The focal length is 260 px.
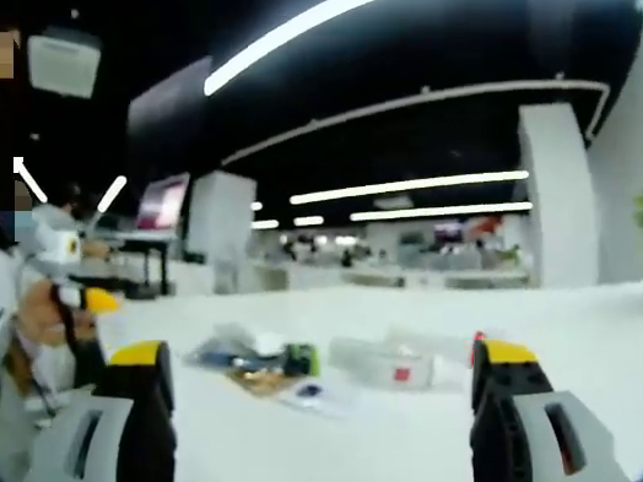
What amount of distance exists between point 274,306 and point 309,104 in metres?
3.118

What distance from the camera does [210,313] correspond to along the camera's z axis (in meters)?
0.539

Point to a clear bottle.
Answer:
(395, 362)

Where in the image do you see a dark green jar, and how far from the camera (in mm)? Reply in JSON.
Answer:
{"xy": [298, 361], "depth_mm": 298}

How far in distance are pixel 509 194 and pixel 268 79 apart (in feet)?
15.288

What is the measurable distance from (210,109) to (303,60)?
1670mm

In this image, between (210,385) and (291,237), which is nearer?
(210,385)

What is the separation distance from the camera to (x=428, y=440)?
0.440 feet

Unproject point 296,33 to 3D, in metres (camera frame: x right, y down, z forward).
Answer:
(-0.201, -1.620, 1.564)

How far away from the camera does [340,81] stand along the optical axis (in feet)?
8.551

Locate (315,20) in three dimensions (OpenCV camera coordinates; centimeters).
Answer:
(-4.4, -162.4, 141.4)

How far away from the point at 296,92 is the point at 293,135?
0.820 meters

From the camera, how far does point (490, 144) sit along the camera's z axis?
123.66 inches

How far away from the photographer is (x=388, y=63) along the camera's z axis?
2.200 metres

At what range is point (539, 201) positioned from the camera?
1949mm

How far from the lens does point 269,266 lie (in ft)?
12.045

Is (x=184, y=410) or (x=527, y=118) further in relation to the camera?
(x=527, y=118)

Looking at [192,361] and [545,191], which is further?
[545,191]

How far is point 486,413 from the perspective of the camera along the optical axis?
57 mm
